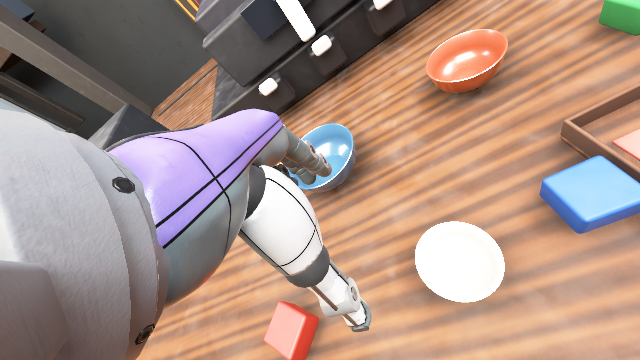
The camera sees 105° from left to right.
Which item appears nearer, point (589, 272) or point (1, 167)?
point (1, 167)

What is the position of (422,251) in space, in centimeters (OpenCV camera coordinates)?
(11.1, 7.7, 26.9)

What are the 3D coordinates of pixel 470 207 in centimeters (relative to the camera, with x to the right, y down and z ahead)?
(17.6, 3.2, 29.2)

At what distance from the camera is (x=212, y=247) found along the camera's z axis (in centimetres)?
6.7

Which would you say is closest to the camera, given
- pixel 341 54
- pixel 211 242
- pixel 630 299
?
pixel 211 242

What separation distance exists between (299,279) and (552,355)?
0.803 ft

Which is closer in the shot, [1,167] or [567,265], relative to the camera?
[1,167]

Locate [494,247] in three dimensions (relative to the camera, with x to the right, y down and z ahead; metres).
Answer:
(0.162, 0.063, 0.232)

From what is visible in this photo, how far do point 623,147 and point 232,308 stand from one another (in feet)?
1.71

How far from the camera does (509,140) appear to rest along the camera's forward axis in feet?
1.00

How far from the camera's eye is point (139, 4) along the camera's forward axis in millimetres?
2124

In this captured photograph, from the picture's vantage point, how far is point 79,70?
1.12m

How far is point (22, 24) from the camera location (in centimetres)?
100.3

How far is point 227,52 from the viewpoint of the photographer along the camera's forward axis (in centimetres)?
48.5

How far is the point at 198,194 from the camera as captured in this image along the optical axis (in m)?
0.06

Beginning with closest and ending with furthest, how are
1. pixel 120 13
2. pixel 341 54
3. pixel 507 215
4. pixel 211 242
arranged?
1. pixel 211 242
2. pixel 507 215
3. pixel 341 54
4. pixel 120 13

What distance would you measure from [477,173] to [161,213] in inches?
13.39

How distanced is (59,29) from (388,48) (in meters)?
3.04

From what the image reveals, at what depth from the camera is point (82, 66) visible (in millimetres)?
1142

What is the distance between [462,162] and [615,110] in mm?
145

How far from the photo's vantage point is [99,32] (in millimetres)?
2205

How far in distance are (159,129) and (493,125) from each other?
2.877 feet
